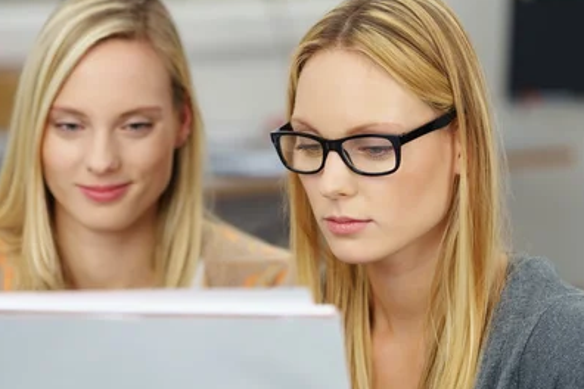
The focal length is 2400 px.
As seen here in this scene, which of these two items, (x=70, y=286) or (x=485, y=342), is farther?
(x=70, y=286)

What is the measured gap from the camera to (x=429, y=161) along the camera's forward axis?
2455 millimetres

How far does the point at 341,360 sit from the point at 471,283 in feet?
2.09

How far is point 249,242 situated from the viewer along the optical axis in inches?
139

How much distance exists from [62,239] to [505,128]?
5.79 meters

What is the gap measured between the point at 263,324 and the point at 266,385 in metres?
0.09

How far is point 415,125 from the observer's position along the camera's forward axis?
2437 millimetres

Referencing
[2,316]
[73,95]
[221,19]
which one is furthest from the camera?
[221,19]

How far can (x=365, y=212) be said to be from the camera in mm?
2431

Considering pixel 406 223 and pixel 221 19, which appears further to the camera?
pixel 221 19

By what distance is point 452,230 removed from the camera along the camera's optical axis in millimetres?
2545

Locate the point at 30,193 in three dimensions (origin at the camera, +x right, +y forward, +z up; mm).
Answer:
(-356, 3266, 1)

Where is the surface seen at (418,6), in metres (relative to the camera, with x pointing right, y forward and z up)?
(0.13, 2.51, 0.20)

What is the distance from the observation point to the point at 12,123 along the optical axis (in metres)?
3.31

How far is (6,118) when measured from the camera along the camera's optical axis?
703cm

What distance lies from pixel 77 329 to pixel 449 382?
2.03 feet

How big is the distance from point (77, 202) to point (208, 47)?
201 inches

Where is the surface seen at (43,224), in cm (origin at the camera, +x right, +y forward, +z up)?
(-34, 329, -4)

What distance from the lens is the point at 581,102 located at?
899cm

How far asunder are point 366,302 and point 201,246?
2.36 ft

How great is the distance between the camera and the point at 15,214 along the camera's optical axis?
11.0ft

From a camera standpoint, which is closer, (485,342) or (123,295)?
(123,295)

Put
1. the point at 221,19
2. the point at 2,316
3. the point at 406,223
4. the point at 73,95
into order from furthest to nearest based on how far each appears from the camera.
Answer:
the point at 221,19 > the point at 73,95 > the point at 406,223 > the point at 2,316
